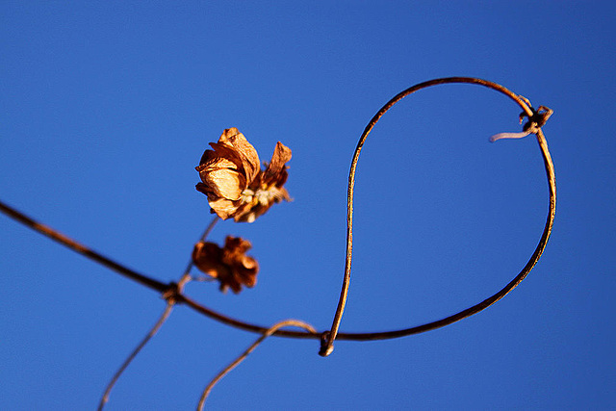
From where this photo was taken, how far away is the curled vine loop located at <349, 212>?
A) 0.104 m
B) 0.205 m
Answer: B)
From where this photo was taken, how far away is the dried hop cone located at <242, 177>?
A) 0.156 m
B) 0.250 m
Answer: B)
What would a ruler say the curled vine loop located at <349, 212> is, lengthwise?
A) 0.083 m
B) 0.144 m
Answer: A)
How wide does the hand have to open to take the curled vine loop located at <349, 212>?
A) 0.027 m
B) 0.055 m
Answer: B)
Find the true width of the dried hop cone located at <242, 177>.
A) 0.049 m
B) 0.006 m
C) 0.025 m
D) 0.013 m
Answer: C)
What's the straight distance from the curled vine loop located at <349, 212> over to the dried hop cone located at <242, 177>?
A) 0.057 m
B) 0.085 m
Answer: A)
